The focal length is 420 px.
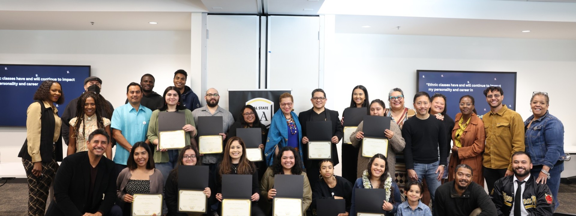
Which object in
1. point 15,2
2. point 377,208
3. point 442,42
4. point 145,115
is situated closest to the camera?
point 377,208

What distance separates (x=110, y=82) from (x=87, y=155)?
3.52 m

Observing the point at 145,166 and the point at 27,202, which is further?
the point at 27,202

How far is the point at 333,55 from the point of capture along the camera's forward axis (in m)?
5.57

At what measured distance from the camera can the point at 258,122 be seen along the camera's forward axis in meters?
4.60

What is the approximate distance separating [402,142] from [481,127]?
42.3 inches

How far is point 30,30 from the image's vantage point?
673 cm

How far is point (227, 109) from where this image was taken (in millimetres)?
5500

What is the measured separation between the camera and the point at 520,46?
7125mm

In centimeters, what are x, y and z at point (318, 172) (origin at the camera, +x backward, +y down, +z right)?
(-450, 70, 33)

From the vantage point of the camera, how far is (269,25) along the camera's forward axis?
18.0 ft

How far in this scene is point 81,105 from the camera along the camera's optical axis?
406 cm

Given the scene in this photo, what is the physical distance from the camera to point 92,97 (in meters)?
4.08

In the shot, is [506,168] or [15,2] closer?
[506,168]

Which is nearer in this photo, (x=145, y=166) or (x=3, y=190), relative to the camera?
(x=145, y=166)

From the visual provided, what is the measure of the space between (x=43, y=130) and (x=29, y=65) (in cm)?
310

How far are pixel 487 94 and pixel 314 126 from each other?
6.35 feet

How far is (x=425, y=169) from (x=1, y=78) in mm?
6545

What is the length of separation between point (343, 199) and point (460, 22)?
3.57m

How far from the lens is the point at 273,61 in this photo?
18.0 feet

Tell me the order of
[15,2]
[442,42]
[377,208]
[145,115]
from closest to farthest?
[377,208]
[145,115]
[15,2]
[442,42]

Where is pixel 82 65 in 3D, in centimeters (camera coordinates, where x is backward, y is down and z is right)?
(-674, -69, -333)

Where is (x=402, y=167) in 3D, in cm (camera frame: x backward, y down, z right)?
(-433, 62, 119)
